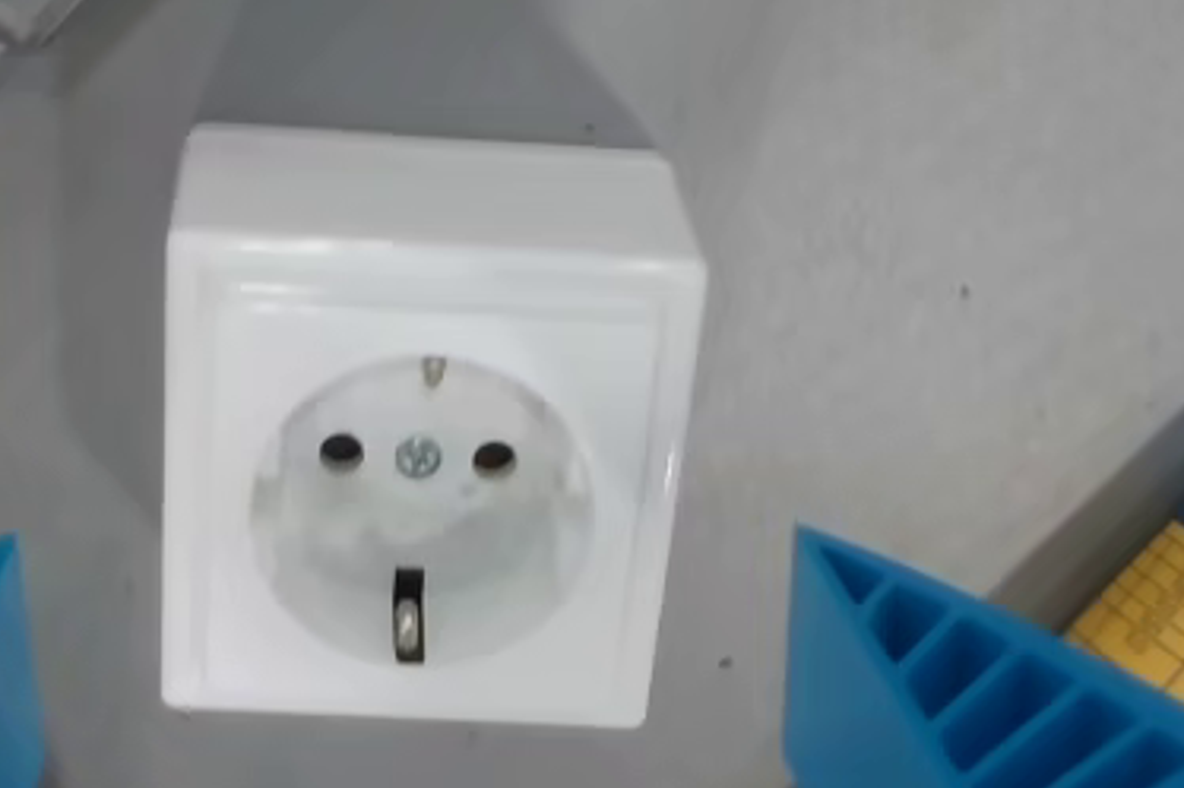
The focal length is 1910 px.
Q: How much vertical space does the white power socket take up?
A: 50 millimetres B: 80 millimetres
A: A: 50 millimetres
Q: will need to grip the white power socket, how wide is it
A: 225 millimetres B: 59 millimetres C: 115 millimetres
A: B: 59 millimetres
